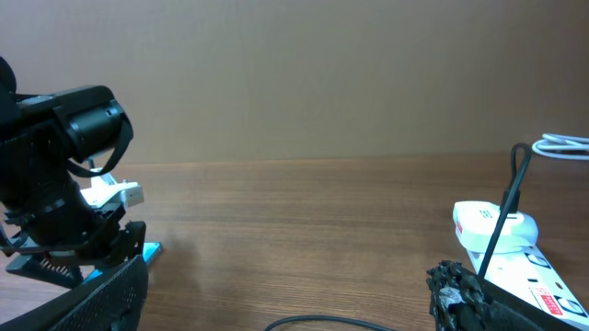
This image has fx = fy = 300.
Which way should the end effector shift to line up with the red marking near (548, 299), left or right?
Right, that's it.
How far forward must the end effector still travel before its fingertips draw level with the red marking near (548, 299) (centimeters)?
11.1 centimetres from the fingertips.
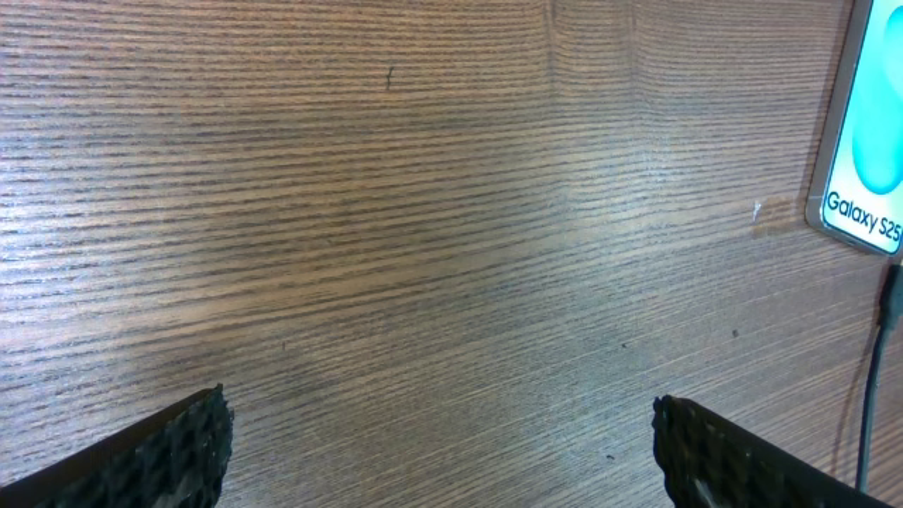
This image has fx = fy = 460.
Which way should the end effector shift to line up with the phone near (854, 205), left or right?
Right, that's it.
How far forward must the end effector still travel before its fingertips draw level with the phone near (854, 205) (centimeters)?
13.7 centimetres from the fingertips.
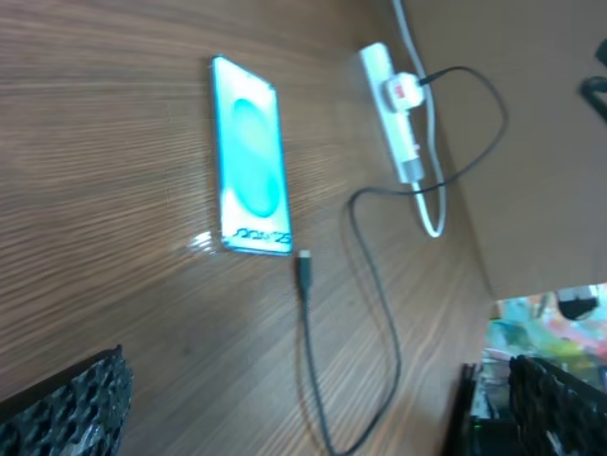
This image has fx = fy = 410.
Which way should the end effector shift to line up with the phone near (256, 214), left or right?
Left, that's it.
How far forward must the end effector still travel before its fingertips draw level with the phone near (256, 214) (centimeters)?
19.7 centimetres from the fingertips.
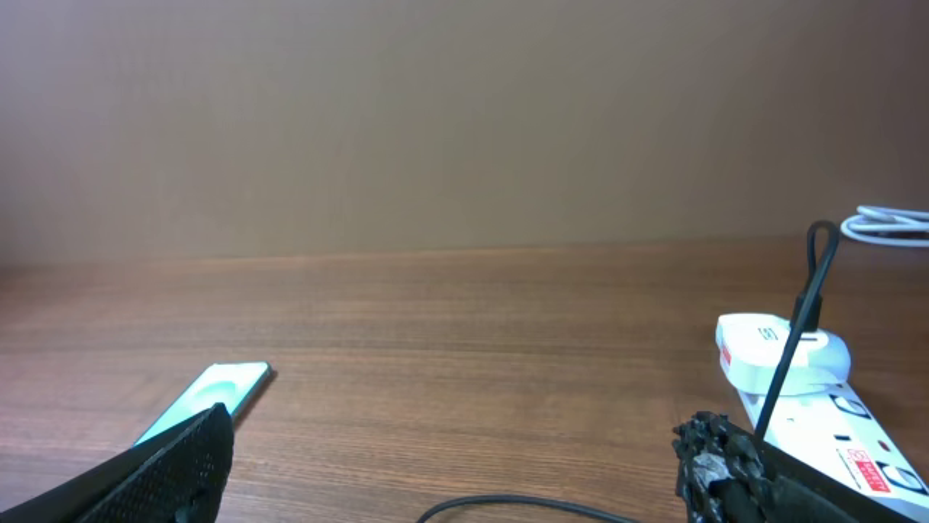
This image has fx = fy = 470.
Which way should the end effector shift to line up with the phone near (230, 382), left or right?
Left, that's it.
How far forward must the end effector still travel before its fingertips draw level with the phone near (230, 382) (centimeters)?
26.3 centimetres from the fingertips.
